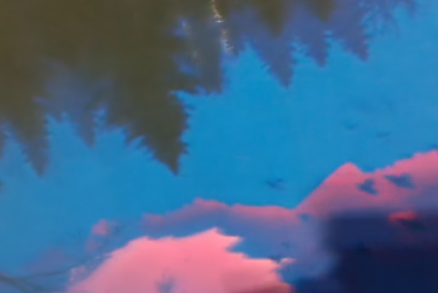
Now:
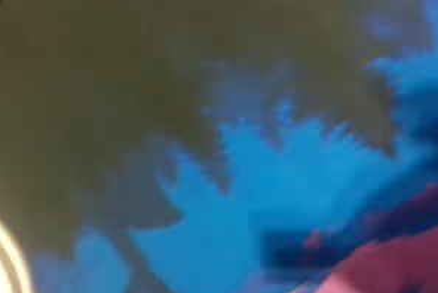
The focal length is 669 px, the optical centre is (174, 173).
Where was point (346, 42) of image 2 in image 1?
[157, 71]
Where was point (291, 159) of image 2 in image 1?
[97, 156]
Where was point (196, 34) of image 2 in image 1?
[42, 36]
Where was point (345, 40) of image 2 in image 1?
[156, 69]
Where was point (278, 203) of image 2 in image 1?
[79, 190]
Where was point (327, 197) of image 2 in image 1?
[119, 193]
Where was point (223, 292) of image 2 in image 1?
[18, 259]
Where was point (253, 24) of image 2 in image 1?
[88, 39]
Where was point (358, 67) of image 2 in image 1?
[162, 93]
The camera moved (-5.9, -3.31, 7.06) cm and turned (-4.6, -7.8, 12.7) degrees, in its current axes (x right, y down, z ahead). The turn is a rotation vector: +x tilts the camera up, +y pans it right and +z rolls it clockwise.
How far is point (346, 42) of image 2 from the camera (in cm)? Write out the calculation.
Same point in image 1: (157, 71)
Lens distortion: small
With the camera's turn undone = (157, 71) rotated by (4.6, 7.8, -12.7) degrees = (220, 11)
Disparity in x = 220 - 346 = -126 px
Pixels from centre = 220 - 174 = 46 px
Depth = (focal length · move right - pixels from centre · move ahead) / disparity = (669 · (-5.9) - 46 · 7.06) / (-126) = (-3947.1 - 324.76) / (-126) = -4271.86 / (-126) = 33.9 cm
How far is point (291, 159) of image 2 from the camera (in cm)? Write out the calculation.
Same point in image 1: (97, 156)
Lens distortion: small
With the camera's turn undone = (97, 156) rotated by (4.6, 7.8, -12.7) degrees = (180, 110)
Disparity in x = 180 - 291 = -111 px
Pixels from centre = 180 - 174 = 6 px
Depth = (focal length · move right - pixels from centre · move ahead) / disparity = (669 · (-5.9) - 6 · 7.06) / (-111) = (-3947.1 - 42.36) / (-111) = -3989.46 / (-111) = 35.9 cm
